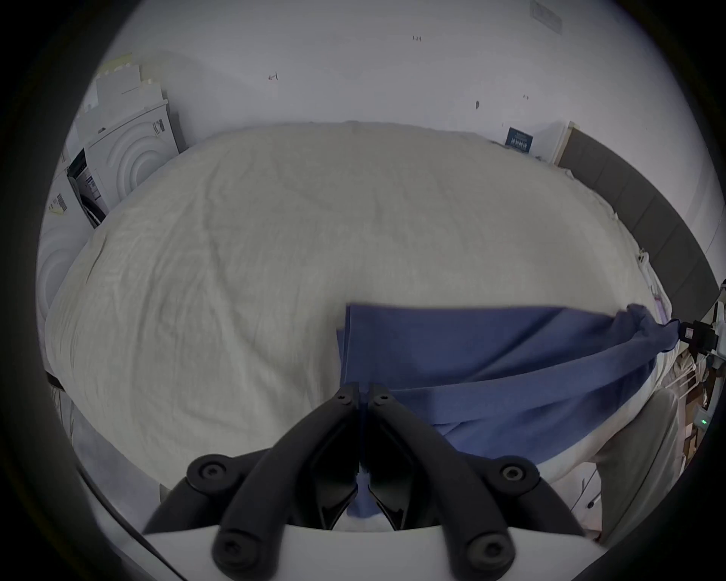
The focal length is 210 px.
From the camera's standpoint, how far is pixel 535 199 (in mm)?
383

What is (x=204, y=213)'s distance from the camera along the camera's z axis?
282mm

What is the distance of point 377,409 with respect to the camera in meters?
0.08

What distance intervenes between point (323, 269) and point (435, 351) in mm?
137

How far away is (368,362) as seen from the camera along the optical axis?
0.16 meters

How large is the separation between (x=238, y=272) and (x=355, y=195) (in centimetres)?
20.2

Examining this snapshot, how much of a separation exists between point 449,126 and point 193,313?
1200 mm

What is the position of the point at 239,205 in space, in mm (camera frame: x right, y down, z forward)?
(-202, -140, 293)

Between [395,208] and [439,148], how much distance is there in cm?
40.0

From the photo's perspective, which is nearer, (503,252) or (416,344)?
(416,344)

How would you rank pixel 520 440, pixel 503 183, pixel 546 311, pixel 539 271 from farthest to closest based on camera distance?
1. pixel 503 183
2. pixel 539 271
3. pixel 546 311
4. pixel 520 440

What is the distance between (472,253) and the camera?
0.25 meters

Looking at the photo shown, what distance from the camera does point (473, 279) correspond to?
22.6 centimetres

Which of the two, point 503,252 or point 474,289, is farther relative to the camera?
point 503,252

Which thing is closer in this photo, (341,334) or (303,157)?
(341,334)

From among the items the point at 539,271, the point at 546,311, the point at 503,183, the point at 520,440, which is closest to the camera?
the point at 520,440

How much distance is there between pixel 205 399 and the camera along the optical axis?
136 millimetres

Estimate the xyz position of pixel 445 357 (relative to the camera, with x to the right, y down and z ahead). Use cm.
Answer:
(6.9, 5.6, 16.6)

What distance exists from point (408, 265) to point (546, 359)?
0.18m

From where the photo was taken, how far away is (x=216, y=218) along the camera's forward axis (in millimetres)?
275

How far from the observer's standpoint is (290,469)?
0.148 ft

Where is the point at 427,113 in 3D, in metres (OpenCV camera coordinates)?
(0.304, -0.843, 0.760)

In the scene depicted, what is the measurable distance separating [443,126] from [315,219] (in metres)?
1.00
